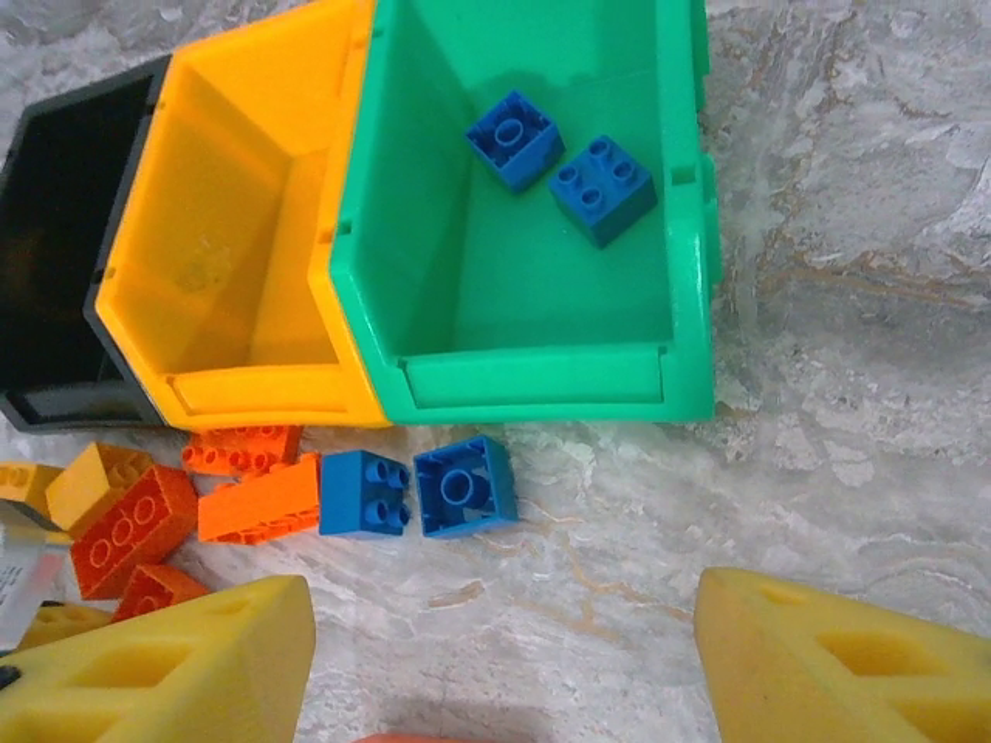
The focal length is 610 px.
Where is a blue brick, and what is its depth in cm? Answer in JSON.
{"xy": [604, 189], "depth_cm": 24.1}
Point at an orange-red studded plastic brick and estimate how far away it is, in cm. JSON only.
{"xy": [149, 522], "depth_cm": 28.4}
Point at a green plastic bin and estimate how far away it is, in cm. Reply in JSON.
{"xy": [490, 316], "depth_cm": 26.5}
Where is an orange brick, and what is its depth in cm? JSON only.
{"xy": [259, 510], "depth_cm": 24.8}
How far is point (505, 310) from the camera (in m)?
0.263
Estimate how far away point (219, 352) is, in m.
0.299
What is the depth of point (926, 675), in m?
0.060
